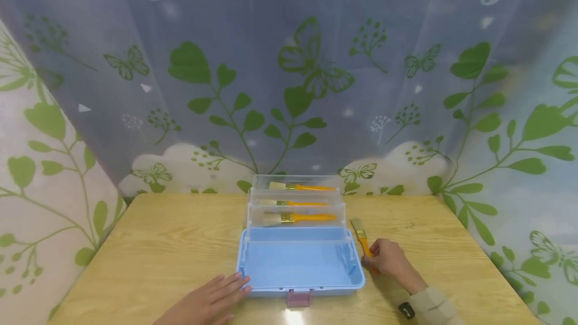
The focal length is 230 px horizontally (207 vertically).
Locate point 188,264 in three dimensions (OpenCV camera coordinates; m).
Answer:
(-0.239, 0.270, 0.540)

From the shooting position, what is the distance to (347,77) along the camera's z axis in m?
0.48

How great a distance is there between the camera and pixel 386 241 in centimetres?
52.1

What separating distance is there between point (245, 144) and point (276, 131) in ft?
0.28

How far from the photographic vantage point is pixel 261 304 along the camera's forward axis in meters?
0.47

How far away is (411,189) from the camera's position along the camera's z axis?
746mm

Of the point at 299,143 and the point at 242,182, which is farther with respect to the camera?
the point at 242,182

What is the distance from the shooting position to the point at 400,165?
679 millimetres

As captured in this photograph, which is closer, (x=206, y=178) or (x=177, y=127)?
(x=177, y=127)

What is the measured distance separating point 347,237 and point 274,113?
0.37 metres

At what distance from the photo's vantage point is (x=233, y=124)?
1.778ft

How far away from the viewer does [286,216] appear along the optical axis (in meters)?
0.57

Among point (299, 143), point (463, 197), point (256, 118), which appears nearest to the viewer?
point (256, 118)

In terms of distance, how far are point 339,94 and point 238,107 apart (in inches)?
9.09

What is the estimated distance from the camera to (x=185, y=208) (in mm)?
675

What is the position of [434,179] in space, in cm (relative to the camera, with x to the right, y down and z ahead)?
(46.2, 6.1, 72.5)

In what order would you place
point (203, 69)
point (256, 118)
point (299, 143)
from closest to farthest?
point (203, 69), point (256, 118), point (299, 143)

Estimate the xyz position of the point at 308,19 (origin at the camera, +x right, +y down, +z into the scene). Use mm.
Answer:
(34, -281, 402)

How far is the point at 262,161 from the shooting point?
631 mm

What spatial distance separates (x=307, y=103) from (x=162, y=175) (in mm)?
486

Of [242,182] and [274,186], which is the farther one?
[242,182]

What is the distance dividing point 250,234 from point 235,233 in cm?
9.4

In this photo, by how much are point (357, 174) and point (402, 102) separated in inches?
10.03
